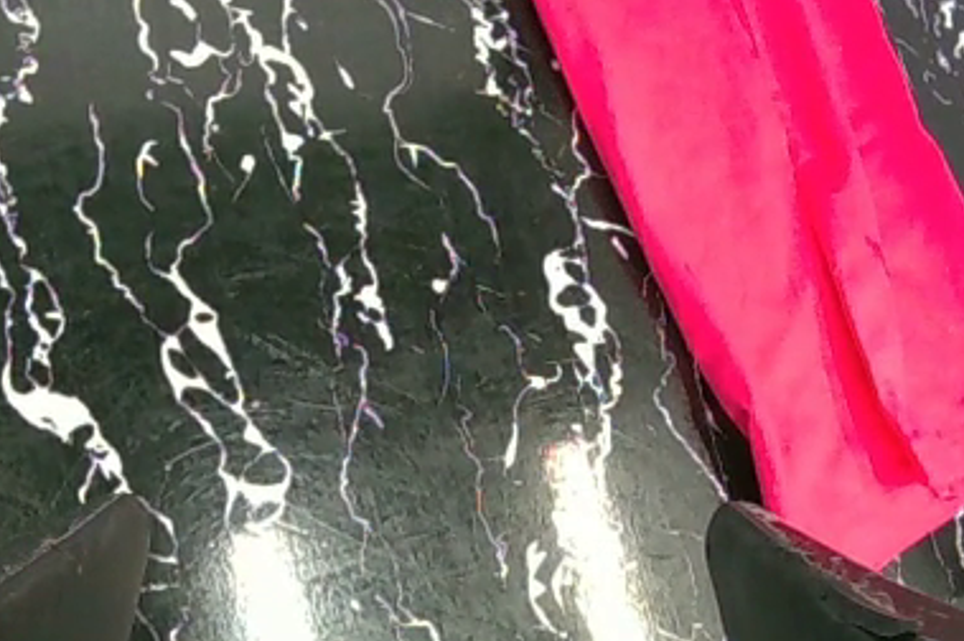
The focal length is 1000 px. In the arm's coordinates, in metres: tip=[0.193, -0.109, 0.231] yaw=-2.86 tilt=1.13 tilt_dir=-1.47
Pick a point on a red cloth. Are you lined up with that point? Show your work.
Red cloth: at (794, 204)
Going straight down, the gripper lands at: (205, 581)
Offset right in the picture ≈ 0.265 m
Offset up in the picture ≈ 0.183 m
Picture right, in the arm's axes = (cos(yaw), sin(yaw)) = (cos(-2.86), sin(-2.86)) = (-0.961, -0.278)
Picture up, in the arm's axes = (-sin(yaw), cos(yaw)) = (0.278, -0.961)
Move = offset right × picture right + offset up × picture up = 0.265 × (-0.961, -0.278) + 0.183 × (0.278, -0.961) = (-0.204, -0.250) m
Target = tip + move = (0.193, -0.109) + (-0.204, -0.250) = (-0.011, -0.359) m
Length of the move = √((-0.204)² + (-0.250)²) = 0.323 m
Lined up (within 0.02 m)? 0.323 ≥ 0.02, so no
